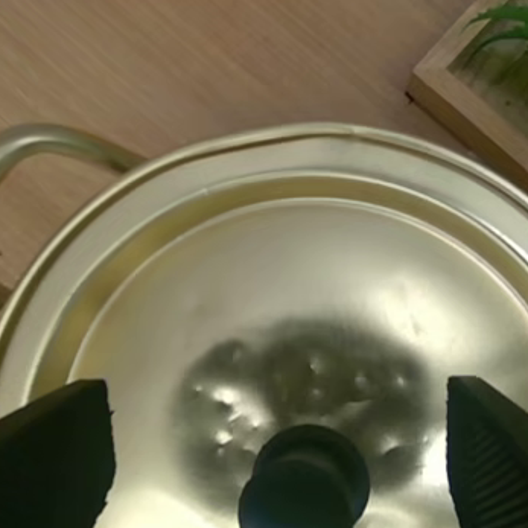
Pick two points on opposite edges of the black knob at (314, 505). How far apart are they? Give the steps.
Physical span: about 2.2 cm
Endpoints: (253, 475), (352, 524)
Span in pixels = sqrt((352 - 253)^2 + (524 - 475)^2) = 110 px
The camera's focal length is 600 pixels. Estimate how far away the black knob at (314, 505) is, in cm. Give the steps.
Depth = focal length * physical span / span in pixels = 600 * 2.2 / 110 = 12.0 cm
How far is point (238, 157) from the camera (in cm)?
14.4
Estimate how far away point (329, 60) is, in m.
0.22
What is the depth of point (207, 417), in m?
0.14
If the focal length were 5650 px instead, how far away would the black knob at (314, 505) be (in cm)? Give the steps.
Depth = focal length * physical span / span in pixels = 5650 * 2.2 / 110 = 113.0 cm
